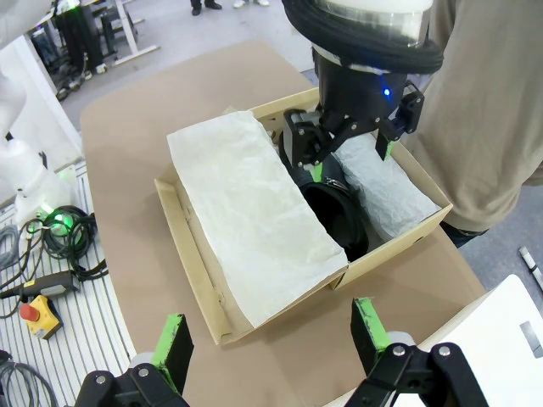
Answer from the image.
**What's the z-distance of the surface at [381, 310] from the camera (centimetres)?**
43.4 centimetres

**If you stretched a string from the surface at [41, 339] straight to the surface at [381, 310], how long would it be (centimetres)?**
70.8 centimetres

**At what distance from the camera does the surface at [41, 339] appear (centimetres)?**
53.2 centimetres

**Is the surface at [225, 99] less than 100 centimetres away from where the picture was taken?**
yes

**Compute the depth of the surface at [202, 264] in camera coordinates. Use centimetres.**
52.2 centimetres

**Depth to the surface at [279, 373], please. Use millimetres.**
418 millimetres

